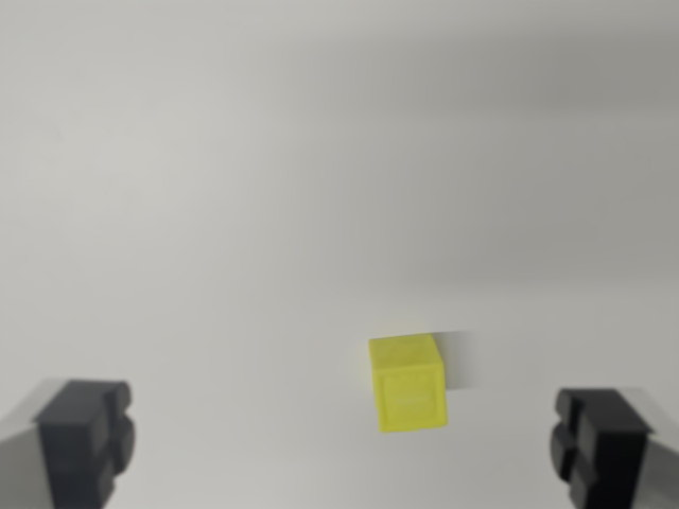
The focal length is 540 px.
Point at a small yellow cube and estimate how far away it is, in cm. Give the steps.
Pixel: (406, 384)
Opposite edges: (404, 336), (415, 429)
Size in the image = sqrt((415 - 404)**2 + (429 - 336)**2) = 94 px
True size ~ 7.4 cm
Depth = focal length * true size / size in the image = 540 * 7.4 / 94 = 42.5 cm
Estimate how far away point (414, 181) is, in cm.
41.8
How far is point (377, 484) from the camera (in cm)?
49.4
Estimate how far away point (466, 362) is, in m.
0.46
